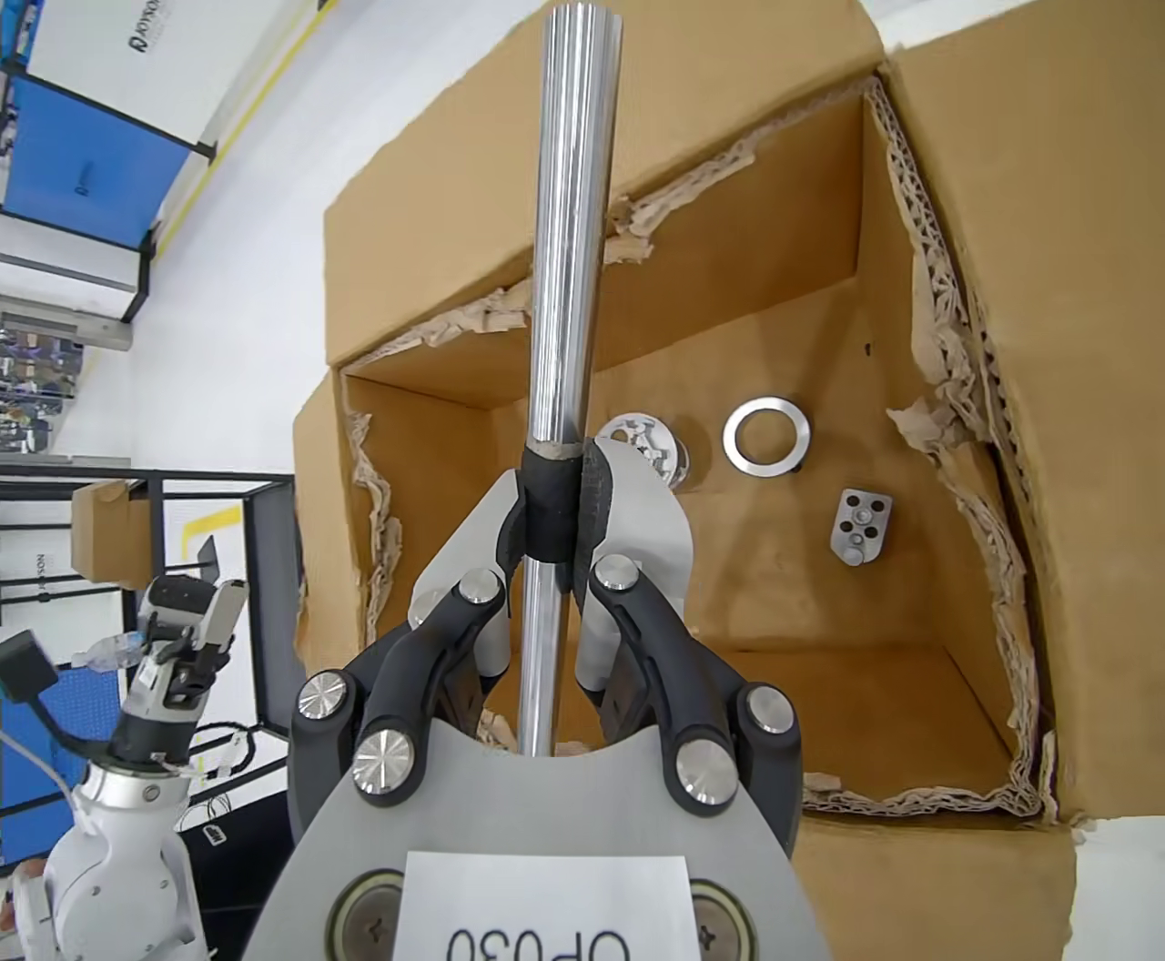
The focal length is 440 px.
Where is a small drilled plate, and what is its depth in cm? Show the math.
Position in the image: (859, 526)
Edges: (850, 565), (869, 491)
Size in pixels = √((869 - 850)² + (565 - 491)²) = 76 px
True size ≈ 4.4 cm
Distance from the camera = focal length · true size / size in pixels = 440 · 4.4 / 76 = 25.5 cm
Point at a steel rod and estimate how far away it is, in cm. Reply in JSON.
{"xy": [575, 227], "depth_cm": 9.6}
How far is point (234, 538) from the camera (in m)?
2.216
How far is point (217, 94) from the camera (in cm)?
239.4
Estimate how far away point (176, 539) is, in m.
2.537
